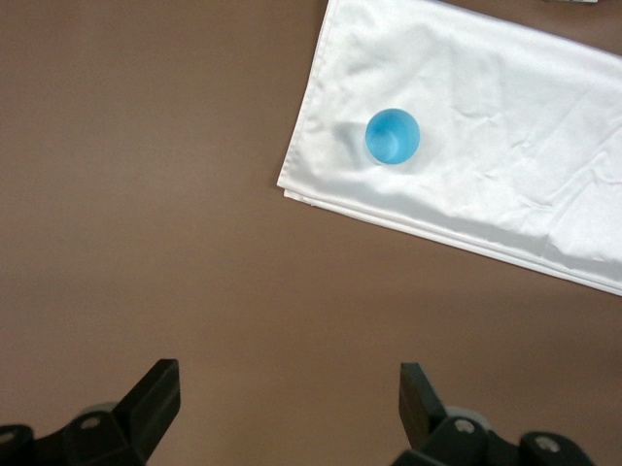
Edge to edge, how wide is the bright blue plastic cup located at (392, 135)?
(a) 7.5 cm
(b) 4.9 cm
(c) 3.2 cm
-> a
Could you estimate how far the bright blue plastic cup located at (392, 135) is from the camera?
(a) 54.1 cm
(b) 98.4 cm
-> a
